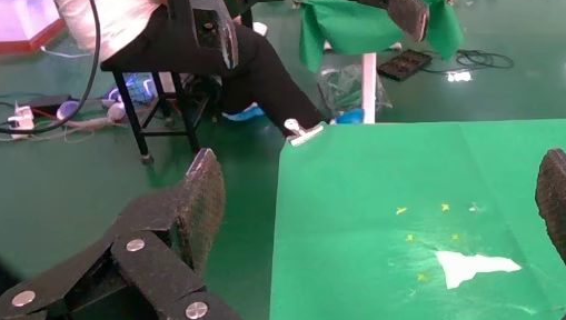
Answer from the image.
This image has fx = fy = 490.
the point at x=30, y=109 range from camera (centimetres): 247
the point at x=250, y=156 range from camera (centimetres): 208
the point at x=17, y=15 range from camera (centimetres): 293
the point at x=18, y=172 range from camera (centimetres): 213
